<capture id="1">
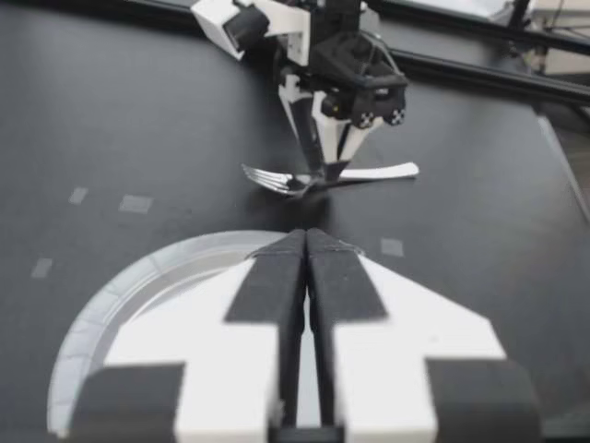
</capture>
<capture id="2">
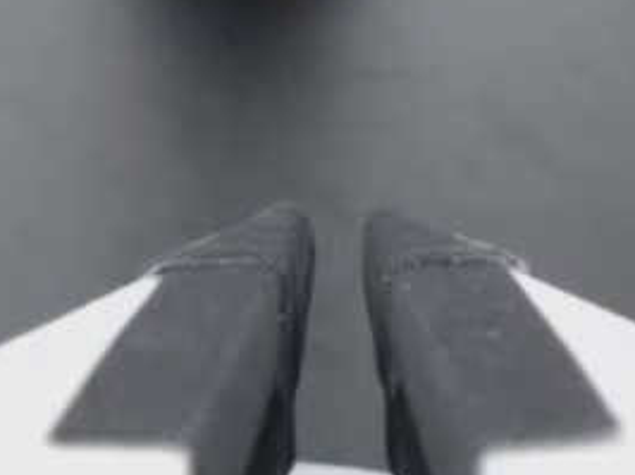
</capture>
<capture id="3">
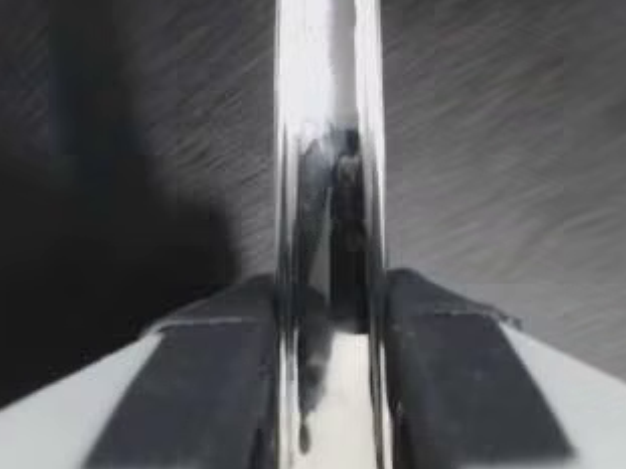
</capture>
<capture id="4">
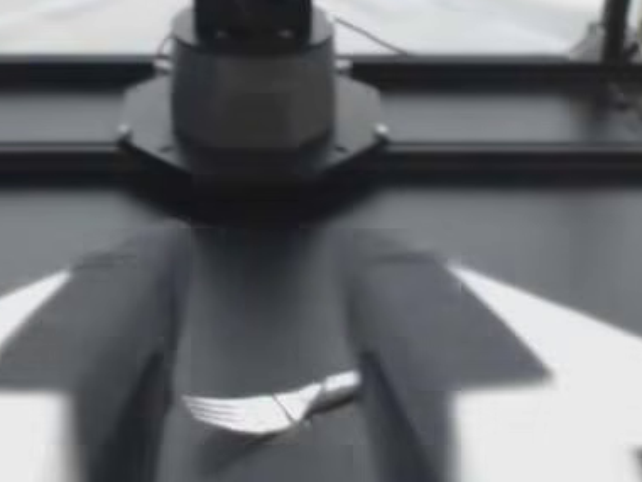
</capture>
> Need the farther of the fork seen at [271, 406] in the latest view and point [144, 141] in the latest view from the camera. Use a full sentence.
Between the fork seen at [271, 406] in the latest view and point [144, 141] in the latest view, the object deeper in the scene is point [144, 141] in the latest view.
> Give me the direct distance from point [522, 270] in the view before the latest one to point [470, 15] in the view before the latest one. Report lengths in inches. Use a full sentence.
Measured point to point, point [522, 270] in the view before the latest one and point [470, 15] in the view before the latest one are 1.6 inches apart.
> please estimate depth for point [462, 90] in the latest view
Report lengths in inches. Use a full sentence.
The photo places point [462, 90] in the latest view at a depth of 35.5 inches.
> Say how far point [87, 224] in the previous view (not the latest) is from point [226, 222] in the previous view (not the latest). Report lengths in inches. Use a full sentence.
The Euclidean distance from point [87, 224] in the previous view (not the latest) to point [226, 222] in the previous view (not the latest) measures 0.8 inches.
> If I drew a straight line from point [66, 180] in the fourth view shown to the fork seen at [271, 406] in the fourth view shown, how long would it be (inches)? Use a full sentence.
Going straight from point [66, 180] in the fourth view shown to the fork seen at [271, 406] in the fourth view shown covers 11.1 inches.
